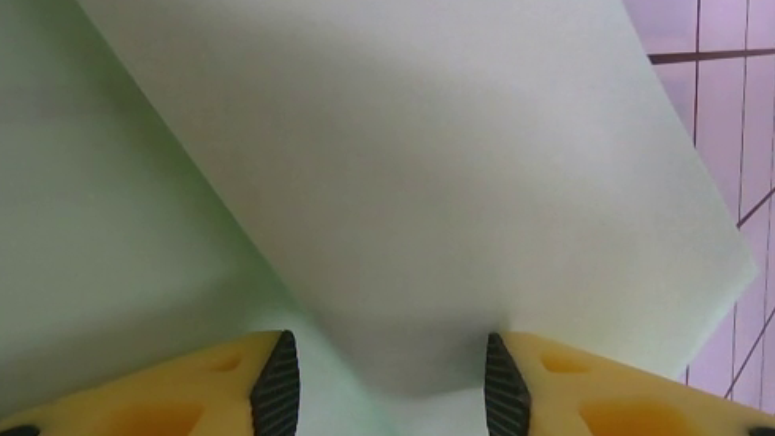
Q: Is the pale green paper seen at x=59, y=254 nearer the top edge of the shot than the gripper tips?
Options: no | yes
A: yes
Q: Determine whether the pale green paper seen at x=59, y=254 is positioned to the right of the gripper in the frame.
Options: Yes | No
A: No
